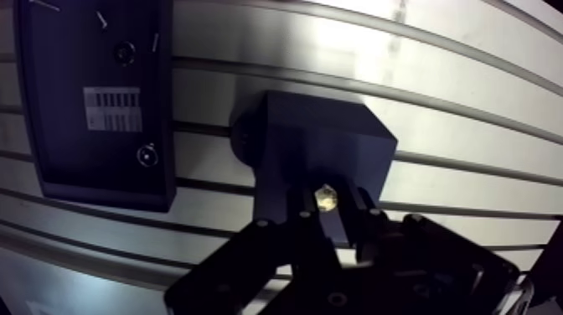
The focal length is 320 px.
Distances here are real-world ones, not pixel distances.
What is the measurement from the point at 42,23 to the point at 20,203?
0.203 metres

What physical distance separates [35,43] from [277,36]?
0.637ft

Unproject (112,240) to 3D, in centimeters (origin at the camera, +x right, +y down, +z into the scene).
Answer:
(-15.9, 8.1, 29.2)

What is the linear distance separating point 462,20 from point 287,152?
6.93 inches

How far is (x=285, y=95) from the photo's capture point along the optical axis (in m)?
0.216

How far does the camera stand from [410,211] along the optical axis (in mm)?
279

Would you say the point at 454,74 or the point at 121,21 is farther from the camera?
the point at 454,74

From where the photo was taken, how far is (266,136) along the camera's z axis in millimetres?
169

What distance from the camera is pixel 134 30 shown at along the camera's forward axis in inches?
7.83

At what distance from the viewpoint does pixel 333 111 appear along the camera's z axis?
0.663 feet

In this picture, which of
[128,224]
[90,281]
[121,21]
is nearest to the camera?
[121,21]

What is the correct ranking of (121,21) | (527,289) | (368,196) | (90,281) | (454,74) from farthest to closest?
1. (527,289)
2. (90,281)
3. (454,74)
4. (121,21)
5. (368,196)

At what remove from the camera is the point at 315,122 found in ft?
0.577

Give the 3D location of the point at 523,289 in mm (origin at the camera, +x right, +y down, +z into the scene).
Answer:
(385, 195, 345)

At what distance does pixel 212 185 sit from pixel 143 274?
0.140m

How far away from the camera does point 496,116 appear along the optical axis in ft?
0.782

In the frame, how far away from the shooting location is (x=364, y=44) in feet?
0.694

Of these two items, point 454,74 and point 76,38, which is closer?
point 76,38

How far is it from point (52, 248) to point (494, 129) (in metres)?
0.481

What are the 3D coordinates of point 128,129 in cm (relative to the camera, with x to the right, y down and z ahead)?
(-10.9, -2.4, 23.2)

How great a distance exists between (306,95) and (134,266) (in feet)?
0.817

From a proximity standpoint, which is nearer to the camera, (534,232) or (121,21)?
(121,21)

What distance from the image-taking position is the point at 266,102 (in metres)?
0.200
